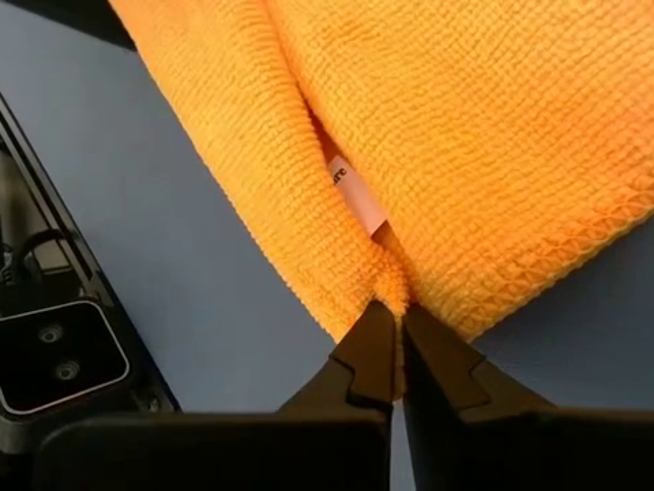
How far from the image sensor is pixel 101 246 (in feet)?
0.734

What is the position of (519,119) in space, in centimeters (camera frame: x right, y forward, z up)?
(4.1, 9.2, 2.7)

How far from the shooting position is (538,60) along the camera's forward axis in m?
0.089

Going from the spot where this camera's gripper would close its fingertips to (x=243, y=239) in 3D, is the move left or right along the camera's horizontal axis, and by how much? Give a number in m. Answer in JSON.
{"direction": "left", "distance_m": 0.045}

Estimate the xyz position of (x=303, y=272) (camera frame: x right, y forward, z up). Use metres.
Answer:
(-0.006, 0.112, -0.007)

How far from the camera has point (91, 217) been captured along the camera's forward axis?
9.00 inches

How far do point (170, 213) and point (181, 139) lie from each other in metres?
0.030

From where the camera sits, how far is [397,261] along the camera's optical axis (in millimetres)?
105

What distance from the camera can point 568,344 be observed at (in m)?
0.096

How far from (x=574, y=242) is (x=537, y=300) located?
0.020 metres

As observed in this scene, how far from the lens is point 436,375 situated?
2.67 inches

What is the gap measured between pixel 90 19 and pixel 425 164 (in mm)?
199

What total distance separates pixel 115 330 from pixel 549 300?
7.27 inches

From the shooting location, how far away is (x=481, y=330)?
0.319 ft

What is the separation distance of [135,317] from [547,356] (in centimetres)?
17.8

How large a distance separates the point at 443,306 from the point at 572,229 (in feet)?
0.102

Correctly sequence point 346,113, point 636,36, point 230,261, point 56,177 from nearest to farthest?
point 636,36 < point 346,113 < point 230,261 < point 56,177

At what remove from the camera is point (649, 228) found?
0.277ft

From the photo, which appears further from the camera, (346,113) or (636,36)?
(346,113)

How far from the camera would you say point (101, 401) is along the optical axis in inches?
7.35

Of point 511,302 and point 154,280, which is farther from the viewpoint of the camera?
point 154,280

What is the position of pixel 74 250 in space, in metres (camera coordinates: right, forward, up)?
(-0.135, 0.241, -0.003)

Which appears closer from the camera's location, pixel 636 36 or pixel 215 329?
pixel 636 36

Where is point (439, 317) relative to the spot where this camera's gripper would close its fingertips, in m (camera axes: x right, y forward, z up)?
(0.010, -0.009, 0.003)

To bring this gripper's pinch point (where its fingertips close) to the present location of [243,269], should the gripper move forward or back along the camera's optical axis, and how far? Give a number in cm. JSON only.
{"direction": "forward", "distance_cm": 5.1}

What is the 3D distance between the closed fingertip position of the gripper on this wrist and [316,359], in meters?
0.041

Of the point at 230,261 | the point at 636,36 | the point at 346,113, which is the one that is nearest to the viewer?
the point at 636,36
